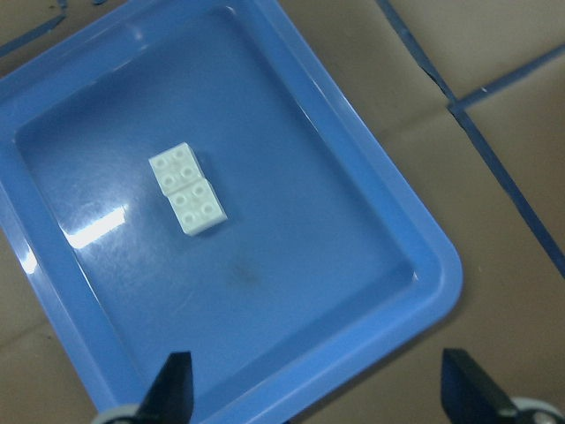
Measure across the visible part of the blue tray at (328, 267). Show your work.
True span ~ 32.8 cm
Edge pixels: (83, 31), (320, 396)
Span in pixels = sqrt((320 - 83)**2 + (396 - 31)**2) = 435 px
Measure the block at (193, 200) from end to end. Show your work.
True span ~ 3.5 cm
Edge pixels: (186, 186), (207, 228)
Span in pixels = sqrt((207 - 186)**2 + (228 - 186)**2) = 47 px
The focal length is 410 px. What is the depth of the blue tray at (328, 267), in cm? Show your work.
Distance = focal length * true span / span in pixels = 410 * 32.8 / 435 = 30.9 cm
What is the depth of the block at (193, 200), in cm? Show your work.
Distance = focal length * true span / span in pixels = 410 * 3.5 / 47 = 30.5 cm
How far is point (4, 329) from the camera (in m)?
0.321
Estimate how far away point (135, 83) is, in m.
0.349
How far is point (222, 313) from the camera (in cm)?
31.2
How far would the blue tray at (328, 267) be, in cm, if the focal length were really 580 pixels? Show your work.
Distance = focal length * true span / span in pixels = 580 * 32.8 / 435 = 43.7 cm
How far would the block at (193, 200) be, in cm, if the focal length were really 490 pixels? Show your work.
Distance = focal length * true span / span in pixels = 490 * 3.5 / 47 = 36.5 cm
